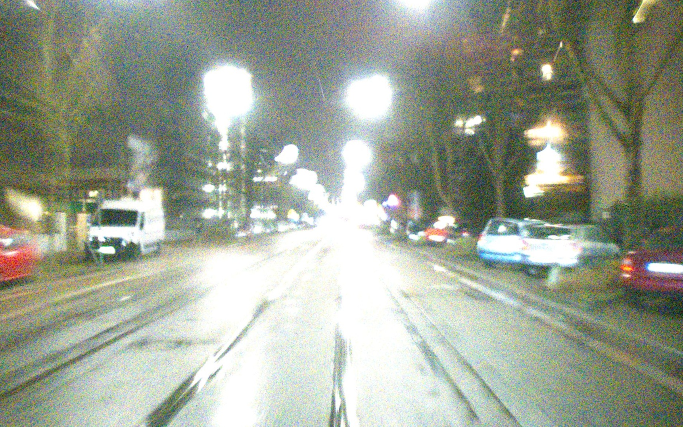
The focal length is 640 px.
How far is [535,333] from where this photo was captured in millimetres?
8776

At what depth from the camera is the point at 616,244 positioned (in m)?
10.8

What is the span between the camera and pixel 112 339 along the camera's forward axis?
28.6ft

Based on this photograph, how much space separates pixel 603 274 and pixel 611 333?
5.47 metres

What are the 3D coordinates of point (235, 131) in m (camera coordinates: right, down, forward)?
(-8.71, -6.35, 52.80)

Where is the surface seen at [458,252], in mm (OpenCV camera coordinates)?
(4642, 1471, 25184)

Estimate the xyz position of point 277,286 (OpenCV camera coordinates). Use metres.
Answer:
(-1.48, 1.62, 14.91)

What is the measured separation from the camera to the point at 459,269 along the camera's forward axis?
2059 centimetres

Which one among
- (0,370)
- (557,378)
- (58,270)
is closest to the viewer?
(557,378)

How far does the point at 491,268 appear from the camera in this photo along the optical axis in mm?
20314

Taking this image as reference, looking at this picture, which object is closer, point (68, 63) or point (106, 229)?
point (68, 63)

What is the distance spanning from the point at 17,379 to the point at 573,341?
645 centimetres

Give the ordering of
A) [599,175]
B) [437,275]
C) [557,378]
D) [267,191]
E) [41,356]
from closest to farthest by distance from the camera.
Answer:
[557,378] < [41,356] < [437,275] < [599,175] < [267,191]

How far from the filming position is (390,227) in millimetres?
55573

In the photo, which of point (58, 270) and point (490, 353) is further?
point (58, 270)

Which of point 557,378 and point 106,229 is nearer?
point 557,378

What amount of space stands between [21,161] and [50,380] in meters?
60.3

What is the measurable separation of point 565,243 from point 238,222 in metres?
42.3

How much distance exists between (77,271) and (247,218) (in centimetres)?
3610

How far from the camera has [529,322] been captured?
9707mm

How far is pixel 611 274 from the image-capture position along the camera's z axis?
43.9 feet

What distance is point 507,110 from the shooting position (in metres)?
27.2

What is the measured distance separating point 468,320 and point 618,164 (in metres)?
27.5
